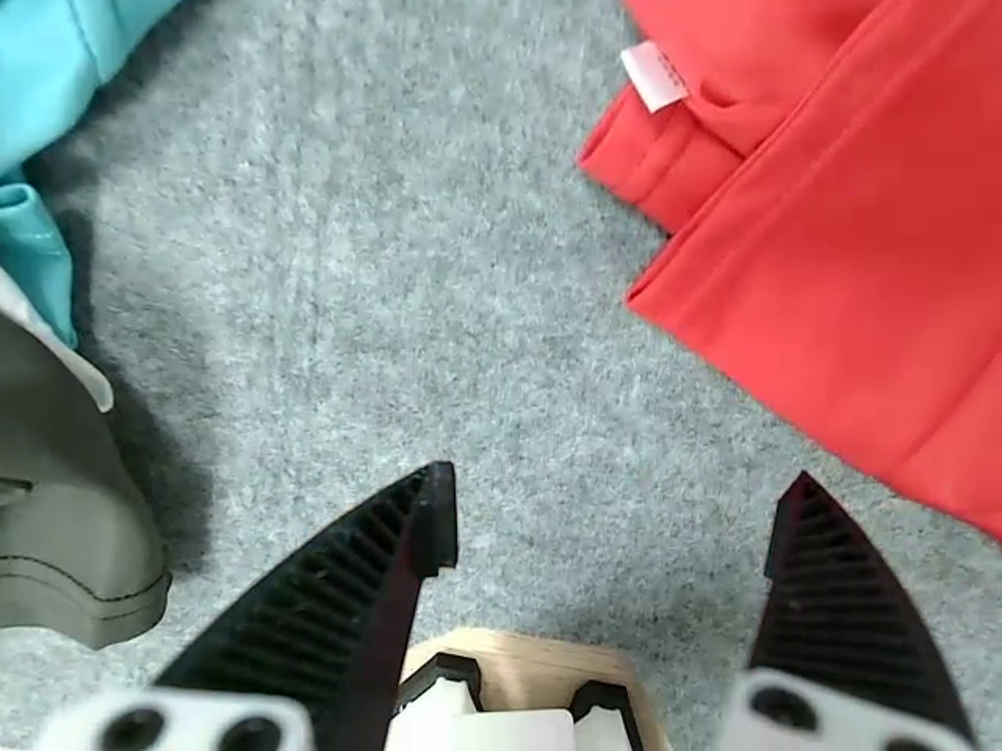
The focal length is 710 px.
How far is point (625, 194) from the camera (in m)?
0.179
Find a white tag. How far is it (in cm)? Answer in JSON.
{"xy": [655, 75], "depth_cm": 16.7}
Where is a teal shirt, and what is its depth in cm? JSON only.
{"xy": [61, 61], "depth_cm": 15.1}
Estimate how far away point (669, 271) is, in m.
0.178
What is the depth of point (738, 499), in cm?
21.8
